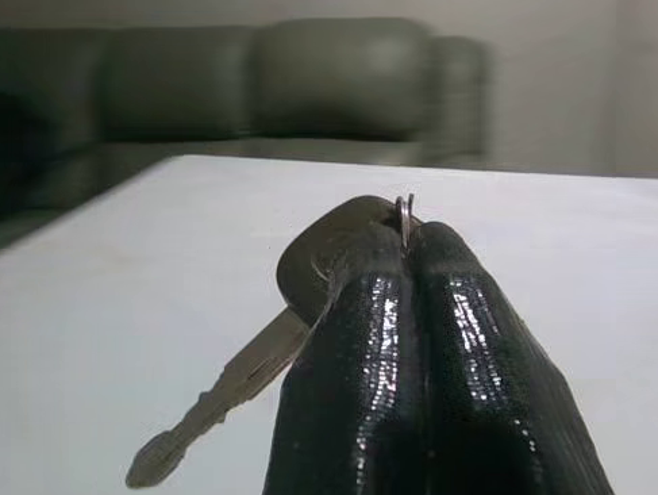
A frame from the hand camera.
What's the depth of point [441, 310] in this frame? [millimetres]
About 70 mm

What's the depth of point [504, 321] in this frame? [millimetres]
About 68 mm

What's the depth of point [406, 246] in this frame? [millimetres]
About 92 mm

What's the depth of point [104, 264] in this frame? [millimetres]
About 476 mm

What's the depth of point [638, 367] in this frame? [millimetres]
About 322 mm

